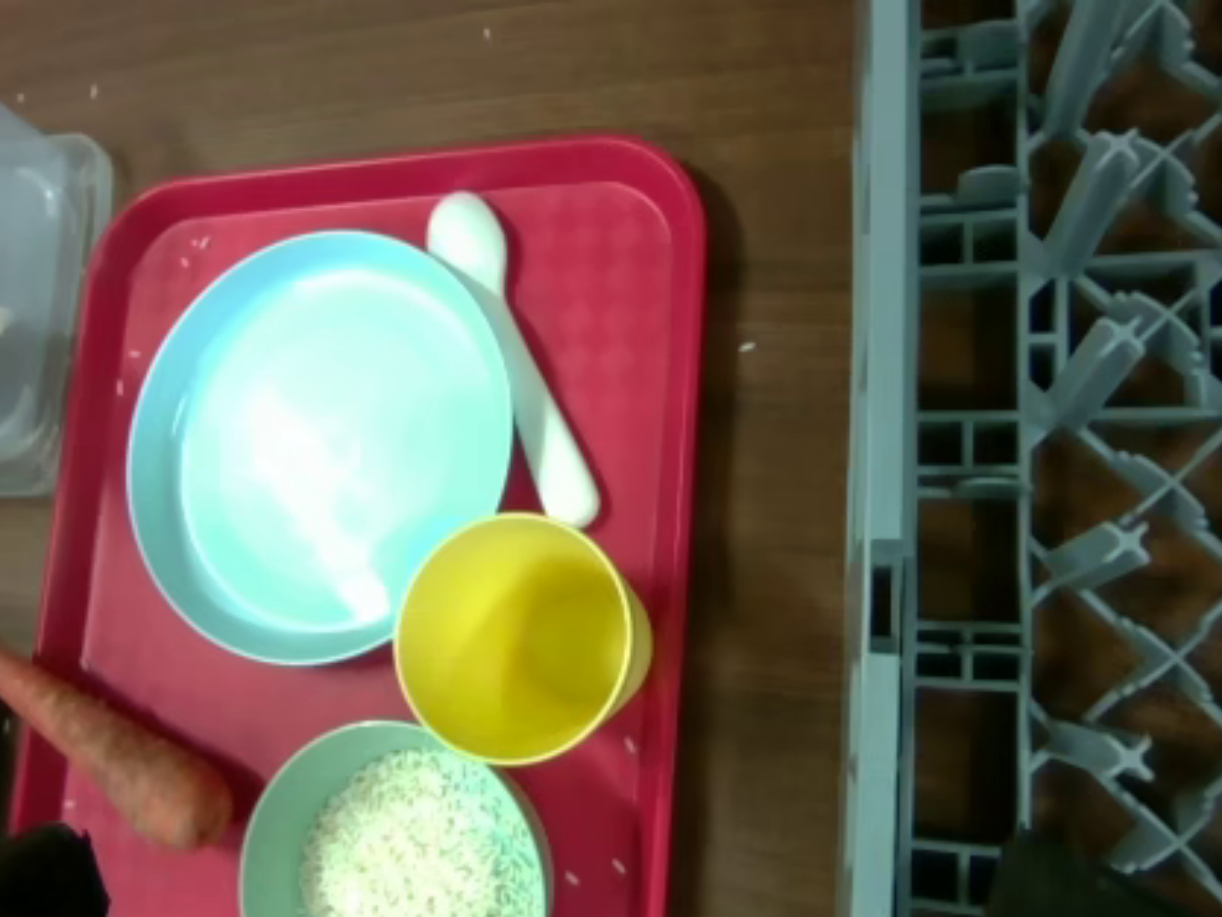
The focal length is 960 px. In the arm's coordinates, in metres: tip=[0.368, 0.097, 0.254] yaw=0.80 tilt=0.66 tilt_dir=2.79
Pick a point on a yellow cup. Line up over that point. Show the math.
Yellow cup: pixel (526, 628)
Going straight down, the gripper lands at: (756, 736)
Gap right in the picture ≈ -0.084 m
Gap up in the picture ≈ 0.039 m
Picture right, in the arm's axes = (cos(yaw), sin(yaw)) = (cos(0.80), sin(0.80)) = (0.697, 0.717)
Picture up, in the arm's axes = (-sin(yaw), cos(yaw)) = (-0.717, 0.697)
Move = gap right × picture right + gap up × picture up = -0.084 × (0.697, 0.717) + 0.039 × (-0.717, 0.697) = (-0.087, -0.033) m
Target = tip + move = (0.368, 0.097) + (-0.087, -0.033) = (0.281, 0.064) m
Distance to move = √((-0.087)² + (-0.033)²) = 0.093 m
Lined up before the move (within 0.02 m)? 0.093 ≥ 0.02, so no
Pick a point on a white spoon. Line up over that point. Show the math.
White spoon: pixel (467, 244)
Going straight down, the gripper lands at: (756, 736)
Gap right in the picture ≈ -0.110 m
Gap up in the picture ≈ 0.197 m
Picture right, in the arm's axes = (cos(yaw), sin(yaw)) = (cos(0.80), sin(0.80)) = (0.697, 0.717)
Picture up, in the arm's axes = (-sin(yaw), cos(yaw)) = (-0.717, 0.697)
Move = gap right × picture right + gap up × picture up = -0.110 × (0.697, 0.717) + 0.197 × (-0.717, 0.697) = (-0.218, 0.058) m
Target = tip + move = (0.368, 0.097) + (-0.218, 0.058) = (0.150, 0.155) m
Distance to move = √((-0.218)² + 0.058²) = 0.226 m
Lined up before the move (within 0.02 m)? 0.226 ≥ 0.02, so no
